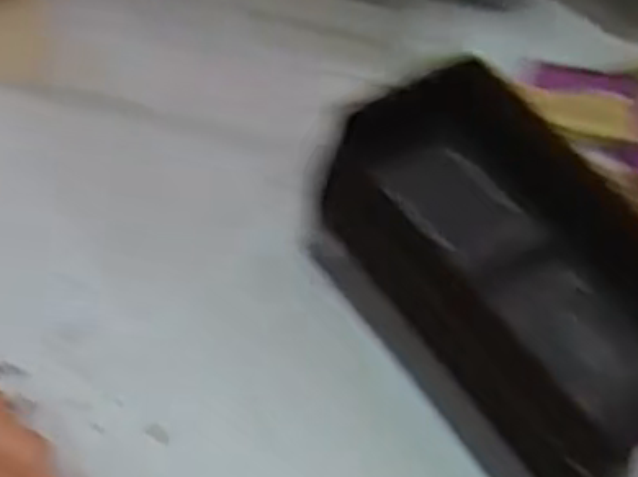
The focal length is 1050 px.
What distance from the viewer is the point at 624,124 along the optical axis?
0.361 m

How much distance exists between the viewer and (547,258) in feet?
0.953

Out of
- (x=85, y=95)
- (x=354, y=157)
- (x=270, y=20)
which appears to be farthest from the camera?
(x=270, y=20)

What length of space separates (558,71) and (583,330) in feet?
0.429

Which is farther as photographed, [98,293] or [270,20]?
[270,20]

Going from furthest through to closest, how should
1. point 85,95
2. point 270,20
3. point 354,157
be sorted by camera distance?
1. point 270,20
2. point 85,95
3. point 354,157

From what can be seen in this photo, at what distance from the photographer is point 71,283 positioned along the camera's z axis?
299 mm

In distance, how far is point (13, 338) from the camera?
11.21 inches

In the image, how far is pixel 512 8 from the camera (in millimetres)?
390

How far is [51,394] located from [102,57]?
0.121 metres

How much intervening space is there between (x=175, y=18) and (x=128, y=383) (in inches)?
5.47

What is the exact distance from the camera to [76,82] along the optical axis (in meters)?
0.335

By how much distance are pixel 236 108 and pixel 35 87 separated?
64 mm

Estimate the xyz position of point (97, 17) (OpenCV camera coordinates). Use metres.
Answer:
(-0.076, -0.076, 0.360)

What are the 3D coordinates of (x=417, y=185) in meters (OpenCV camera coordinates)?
(0.028, -0.015, 0.297)

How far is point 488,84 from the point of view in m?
0.302

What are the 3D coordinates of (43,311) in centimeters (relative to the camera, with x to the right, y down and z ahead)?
(-7.7, 2.0, 29.2)

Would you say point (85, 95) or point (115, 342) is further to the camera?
point (85, 95)

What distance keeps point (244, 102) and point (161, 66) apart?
0.031 meters

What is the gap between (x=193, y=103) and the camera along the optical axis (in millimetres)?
337

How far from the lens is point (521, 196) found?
0.297 metres

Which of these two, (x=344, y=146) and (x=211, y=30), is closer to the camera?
(x=344, y=146)
